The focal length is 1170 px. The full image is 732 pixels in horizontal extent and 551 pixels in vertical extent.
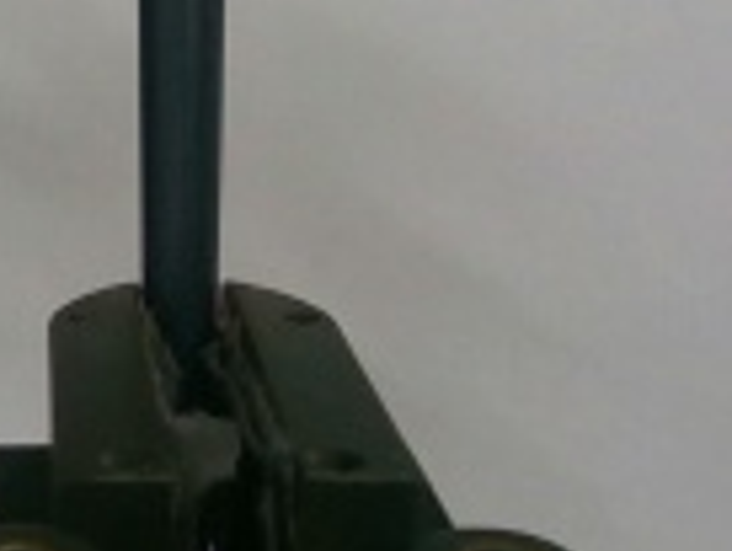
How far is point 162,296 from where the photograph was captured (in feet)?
0.330

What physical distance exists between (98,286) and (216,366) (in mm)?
173

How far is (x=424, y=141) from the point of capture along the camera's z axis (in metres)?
0.300

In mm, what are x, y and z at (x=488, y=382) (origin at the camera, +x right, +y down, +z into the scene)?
(24, 22, 254)

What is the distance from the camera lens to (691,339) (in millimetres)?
264

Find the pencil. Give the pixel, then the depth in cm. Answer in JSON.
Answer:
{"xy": [173, 18], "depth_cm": 9.0}

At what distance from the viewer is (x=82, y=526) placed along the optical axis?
76mm

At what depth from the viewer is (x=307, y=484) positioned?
78 mm

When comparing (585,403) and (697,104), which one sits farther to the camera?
(697,104)

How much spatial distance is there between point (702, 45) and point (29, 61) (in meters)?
0.175

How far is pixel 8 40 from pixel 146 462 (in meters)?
0.269

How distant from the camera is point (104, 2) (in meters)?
0.333

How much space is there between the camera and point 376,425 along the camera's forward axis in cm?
8.7

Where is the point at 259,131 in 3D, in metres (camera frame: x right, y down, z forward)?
(-0.028, -0.037, 0.301)

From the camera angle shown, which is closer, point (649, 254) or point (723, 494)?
point (723, 494)

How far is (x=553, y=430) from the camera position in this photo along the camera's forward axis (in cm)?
24.7

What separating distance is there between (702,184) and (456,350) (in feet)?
0.248
